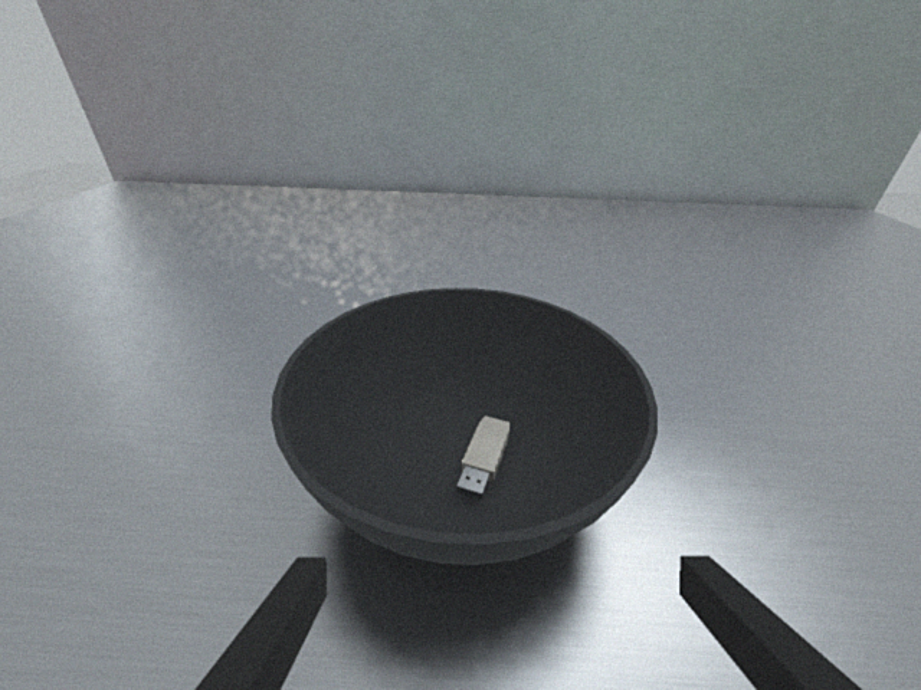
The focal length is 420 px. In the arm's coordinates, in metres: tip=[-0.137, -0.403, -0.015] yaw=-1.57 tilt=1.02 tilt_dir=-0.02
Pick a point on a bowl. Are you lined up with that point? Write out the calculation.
Bowl: at (423, 406)
Going straight down, the gripper lands at: (486, 675)
Offset right in the picture: about -0.029 m
Offset up in the picture: about 0.122 m
Picture right, in the arm's axes = (cos(yaw), sin(yaw)) = (cos(-1.57), sin(-1.57)) = (0.001, -1.000)
Picture up, in the arm's axes = (-sin(yaw), cos(yaw)) = (1.000, 0.001)
Move = offset right * picture right + offset up * picture up = -0.029 * (0.001, -1.000) + 0.122 * (1.000, 0.001) = (0.122, 0.029) m
Goal = tip + move = (-0.137, -0.403) + (0.122, 0.029) = (-0.015, -0.374) m
Distance to move = sqrt(0.122^2 + 0.029^2) = 0.125 m
Lined up (within 0.02 m)? 0.125 >= 0.02, so no
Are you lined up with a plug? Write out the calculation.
Plug: at (482, 456)
Going straight down, the gripper lands at: (486, 675)
Offset right in the picture: about 0.002 m
Offset up in the picture: about 0.081 m
Picture right, in the arm's axes = (cos(yaw), sin(yaw)) = (cos(-1.57), sin(-1.57)) = (0.001, -1.000)
Picture up, in the arm's axes = (-sin(yaw), cos(yaw)) = (1.000, 0.001)
Move = offset right * picture right + offset up * picture up = 0.002 * (0.001, -1.000) + 0.081 * (1.000, 0.001) = (0.081, -0.002) m
Goal = tip + move = (-0.137, -0.403) + (0.081, -0.002) = (-0.056, -0.405) m
Distance to move = sqrt(0.081^2 + (-0.002)^2) = 0.081 m
Lined up (within 0.02 m)? 0.081 >= 0.02, so no
